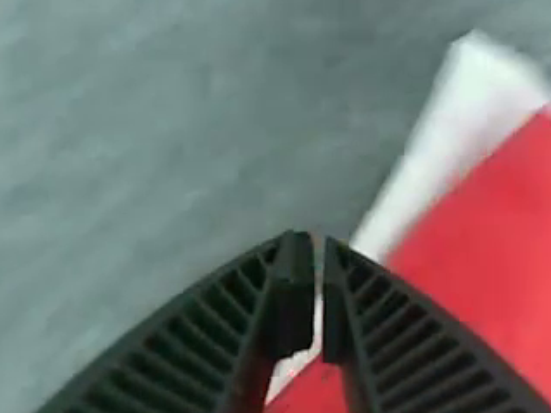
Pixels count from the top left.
### Report the point-to-point distance between the point at (253,306) and the white shirt at (462,101).
13.6 centimeters

### Report the point-to-point distance between the point at (349,360) and the point at (230,54).
14.7 centimeters

### Report the point-to-point distance between the point at (429,177) and the point at (102,389).
15.1 centimeters

### Report the point-to-point distance between the point at (102,284) and the point at (465,332).
14.5 centimeters

